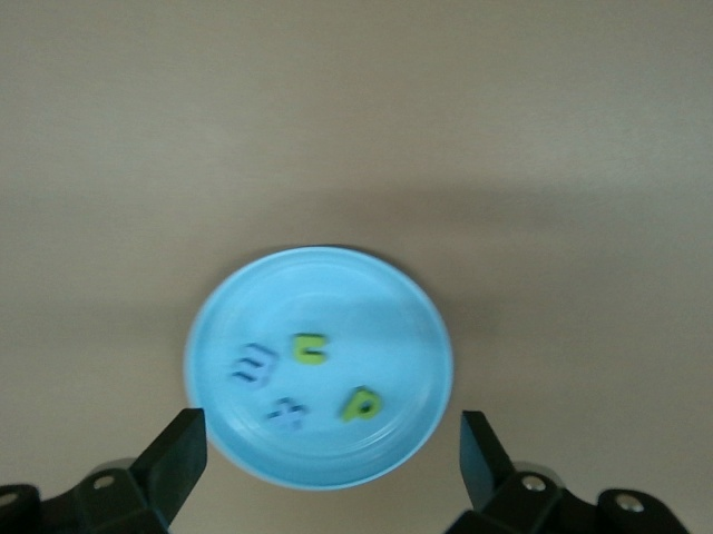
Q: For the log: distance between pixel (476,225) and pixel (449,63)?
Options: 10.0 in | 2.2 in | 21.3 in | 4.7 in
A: 4.7 in
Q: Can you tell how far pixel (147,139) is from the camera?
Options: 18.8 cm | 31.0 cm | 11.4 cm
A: 31.0 cm
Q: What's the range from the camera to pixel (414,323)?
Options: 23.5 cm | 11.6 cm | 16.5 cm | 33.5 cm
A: 33.5 cm
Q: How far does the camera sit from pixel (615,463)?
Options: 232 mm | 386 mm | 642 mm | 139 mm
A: 386 mm
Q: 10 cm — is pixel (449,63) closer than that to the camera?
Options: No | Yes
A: No
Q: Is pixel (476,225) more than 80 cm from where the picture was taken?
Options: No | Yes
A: No
